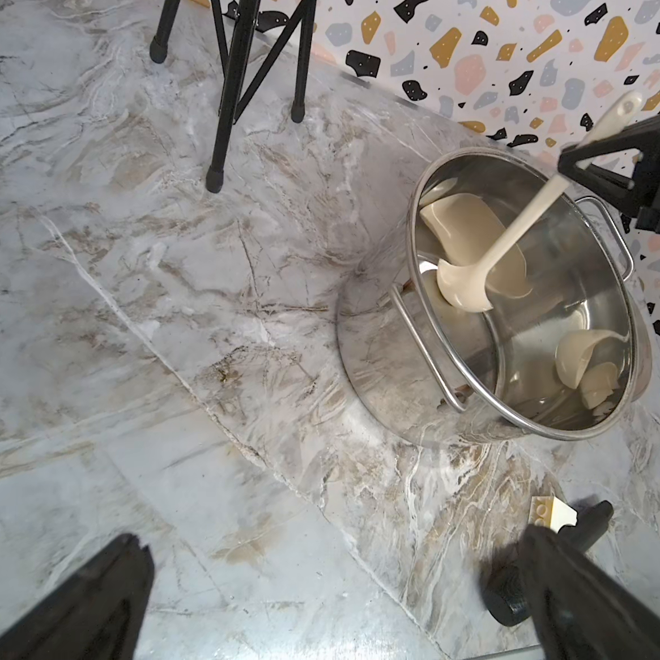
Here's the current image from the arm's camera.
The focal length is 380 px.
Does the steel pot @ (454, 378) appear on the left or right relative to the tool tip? right
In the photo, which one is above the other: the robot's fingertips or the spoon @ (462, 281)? the spoon @ (462, 281)
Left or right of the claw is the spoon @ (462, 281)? right
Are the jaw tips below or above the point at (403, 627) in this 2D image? above
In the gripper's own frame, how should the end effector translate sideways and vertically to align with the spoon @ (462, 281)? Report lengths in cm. right 15.3, then down 6.7
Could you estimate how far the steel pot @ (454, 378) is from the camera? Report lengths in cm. 28.9
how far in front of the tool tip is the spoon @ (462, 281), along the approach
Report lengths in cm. 37.8
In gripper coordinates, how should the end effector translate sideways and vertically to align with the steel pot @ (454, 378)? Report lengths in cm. right 8.9, then down 7.0
